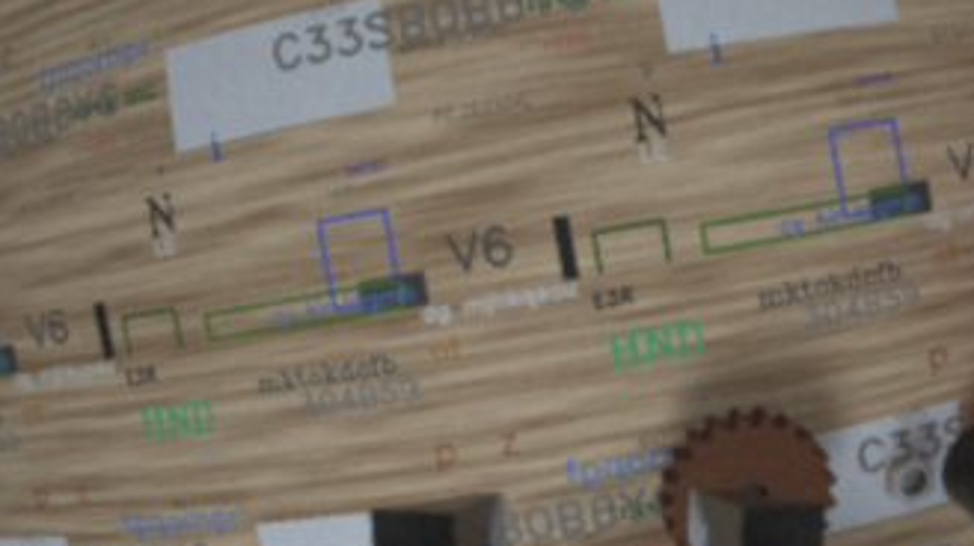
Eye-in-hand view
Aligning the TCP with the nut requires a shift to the right.
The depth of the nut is 27 centimetres.
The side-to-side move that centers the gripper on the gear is 5 centimetres right.
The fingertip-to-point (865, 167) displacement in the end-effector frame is 9 centimetres right, 8 centimetres up and 11 centimetres forward.
